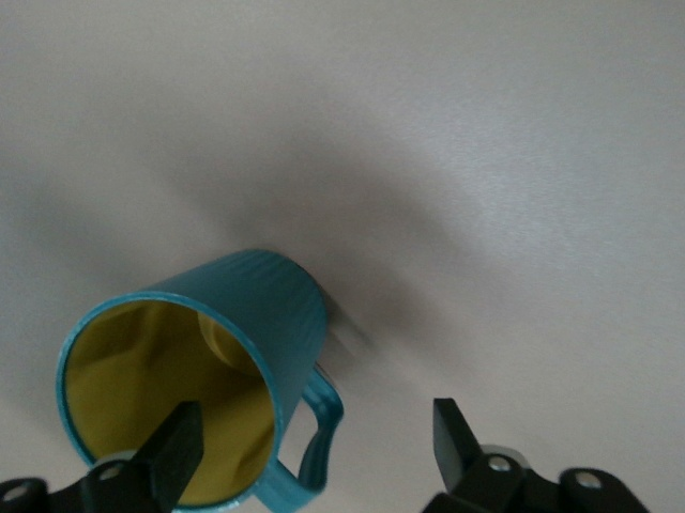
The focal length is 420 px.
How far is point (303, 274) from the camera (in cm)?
21.4
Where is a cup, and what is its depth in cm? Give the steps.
Position in the image: (124, 360)
Endpoints: (62, 416), (320, 372)
Size in the image = √((320 - 62)² + (416 - 372)²) = 262 px
Real size ≈ 11.7 cm
Depth = focal length · real size / size in the image = 420 · 11.7 / 262 = 18.8 cm
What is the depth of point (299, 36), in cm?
19.5
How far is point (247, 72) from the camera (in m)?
0.202
